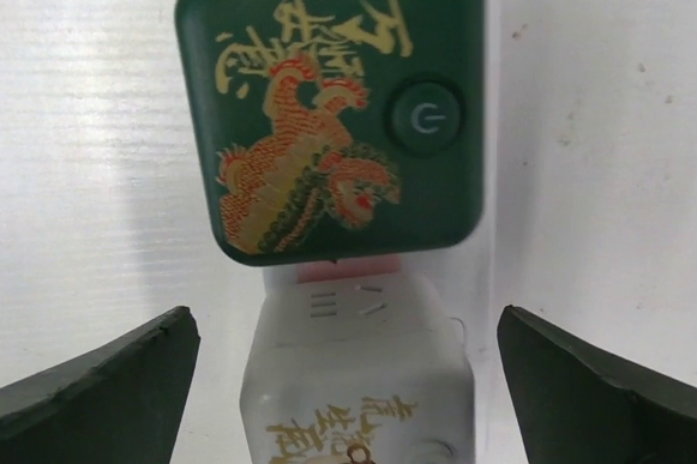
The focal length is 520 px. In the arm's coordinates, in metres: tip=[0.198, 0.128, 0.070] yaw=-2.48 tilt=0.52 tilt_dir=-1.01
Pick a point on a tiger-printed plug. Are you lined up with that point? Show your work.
Tiger-printed plug: pixel (358, 378)
Where the gripper would land: (348, 319)
Offset right in the picture ≈ 0.000 m
Offset up in the picture ≈ 0.002 m
Picture right, in the arm's axes = (cos(yaw), sin(yaw)) = (cos(-2.48), sin(-2.48)) = (-0.789, -0.614)
Picture up, in the arm's axes = (-sin(yaw), cos(yaw)) = (0.614, -0.789)
Move = offset right × picture right + offset up × picture up = 0.000 × (-0.789, -0.614) + 0.002 × (0.614, -0.789) = (0.001, -0.002) m
New position = tip + move = (0.198, 0.128) + (0.001, -0.002) = (0.199, 0.126) m
Distance to move = √(0.001² + (-0.002)²) = 0.002 m
Lined up (within 0.02 m)? 0.002 < 0.02, so yes
